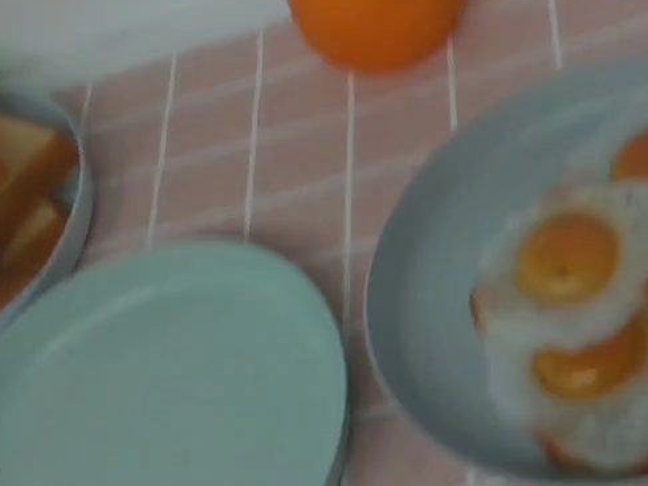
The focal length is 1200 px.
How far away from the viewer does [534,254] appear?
16.33 inches

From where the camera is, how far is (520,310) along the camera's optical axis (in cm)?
40.3

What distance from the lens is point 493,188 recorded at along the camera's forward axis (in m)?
0.465

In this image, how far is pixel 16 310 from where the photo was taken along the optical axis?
1.744 ft

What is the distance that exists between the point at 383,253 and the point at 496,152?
0.208 feet

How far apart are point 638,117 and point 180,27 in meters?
0.267

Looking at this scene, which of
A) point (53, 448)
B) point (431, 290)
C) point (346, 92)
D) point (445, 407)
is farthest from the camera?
point (346, 92)

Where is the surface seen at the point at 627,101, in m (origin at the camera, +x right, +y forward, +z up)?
(0.116, 0.456, 0.055)

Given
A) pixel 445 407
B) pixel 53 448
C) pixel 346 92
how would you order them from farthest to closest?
pixel 346 92 > pixel 53 448 > pixel 445 407

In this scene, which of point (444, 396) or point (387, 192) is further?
point (387, 192)

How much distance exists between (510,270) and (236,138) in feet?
0.604

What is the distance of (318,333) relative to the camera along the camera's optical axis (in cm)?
45.3

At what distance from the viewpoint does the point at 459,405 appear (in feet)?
1.350

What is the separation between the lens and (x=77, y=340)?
0.519m

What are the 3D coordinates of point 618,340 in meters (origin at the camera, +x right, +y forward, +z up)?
(0.097, 0.388, -0.032)

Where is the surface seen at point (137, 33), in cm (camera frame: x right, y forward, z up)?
(-9.3, 64.0, 10.6)

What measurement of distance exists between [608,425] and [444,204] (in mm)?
127

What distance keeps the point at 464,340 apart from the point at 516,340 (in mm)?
33

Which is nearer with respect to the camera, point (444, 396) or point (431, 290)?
point (444, 396)

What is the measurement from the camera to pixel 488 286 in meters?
0.418

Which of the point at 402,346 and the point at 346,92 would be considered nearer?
the point at 402,346

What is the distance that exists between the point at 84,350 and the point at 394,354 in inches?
5.85

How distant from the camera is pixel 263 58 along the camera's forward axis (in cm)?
58.7
